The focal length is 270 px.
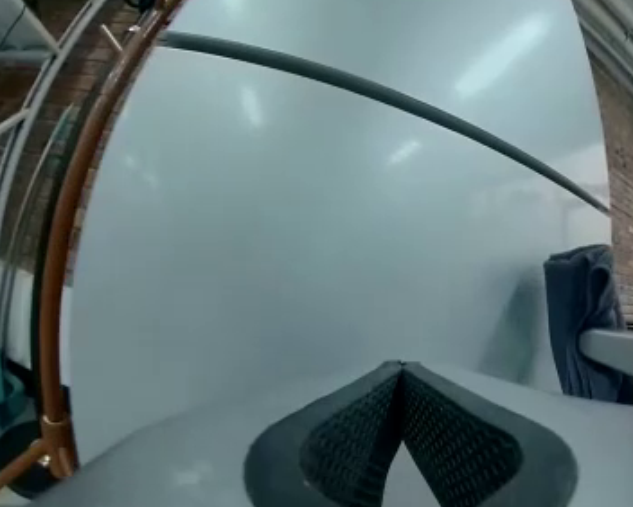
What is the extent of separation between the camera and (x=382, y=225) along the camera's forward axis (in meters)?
0.171

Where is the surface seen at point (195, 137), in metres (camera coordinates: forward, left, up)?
(0.160, 0.077, 0.068)

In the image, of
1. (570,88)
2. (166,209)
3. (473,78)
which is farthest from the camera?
(570,88)

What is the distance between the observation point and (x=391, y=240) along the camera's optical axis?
172 mm

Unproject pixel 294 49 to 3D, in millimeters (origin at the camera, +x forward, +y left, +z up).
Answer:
(167, 23, 141)

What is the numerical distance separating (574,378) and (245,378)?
9.53 inches

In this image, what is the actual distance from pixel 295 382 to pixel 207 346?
0.182 ft

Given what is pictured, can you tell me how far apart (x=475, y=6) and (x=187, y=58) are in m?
0.295

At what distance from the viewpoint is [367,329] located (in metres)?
0.169

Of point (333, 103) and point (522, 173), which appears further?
point (522, 173)

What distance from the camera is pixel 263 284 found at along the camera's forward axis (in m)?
0.163

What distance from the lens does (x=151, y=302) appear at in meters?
0.157

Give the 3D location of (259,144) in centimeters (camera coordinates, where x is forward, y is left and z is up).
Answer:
(16.4, 3.7, 6.5)

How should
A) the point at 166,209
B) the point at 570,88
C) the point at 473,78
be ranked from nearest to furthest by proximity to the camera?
the point at 166,209 → the point at 473,78 → the point at 570,88

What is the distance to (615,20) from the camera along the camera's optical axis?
72.3 cm

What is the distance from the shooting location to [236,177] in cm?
16.3

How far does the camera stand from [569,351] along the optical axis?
15.1 centimetres

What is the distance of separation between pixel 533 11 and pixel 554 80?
0.428 feet

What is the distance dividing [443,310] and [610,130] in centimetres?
213.1

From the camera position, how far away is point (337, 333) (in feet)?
0.547

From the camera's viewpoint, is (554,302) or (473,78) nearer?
(554,302)

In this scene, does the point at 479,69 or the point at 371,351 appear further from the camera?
the point at 479,69

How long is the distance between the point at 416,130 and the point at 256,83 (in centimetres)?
11.5
